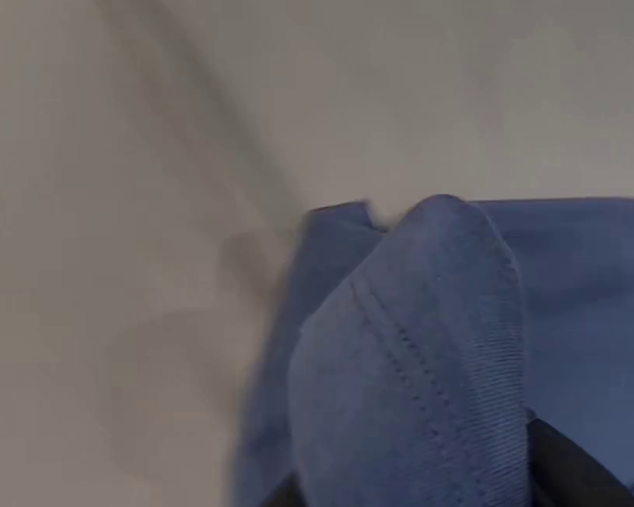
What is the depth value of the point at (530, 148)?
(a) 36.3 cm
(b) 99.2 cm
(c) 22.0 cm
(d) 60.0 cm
c
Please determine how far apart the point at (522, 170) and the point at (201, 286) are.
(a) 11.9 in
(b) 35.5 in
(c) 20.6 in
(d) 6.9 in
d
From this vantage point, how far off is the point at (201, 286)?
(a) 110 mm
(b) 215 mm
b
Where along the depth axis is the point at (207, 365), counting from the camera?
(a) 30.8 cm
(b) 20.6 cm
b
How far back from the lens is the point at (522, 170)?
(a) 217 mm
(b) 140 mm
a
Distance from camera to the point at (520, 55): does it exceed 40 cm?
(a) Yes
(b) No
b
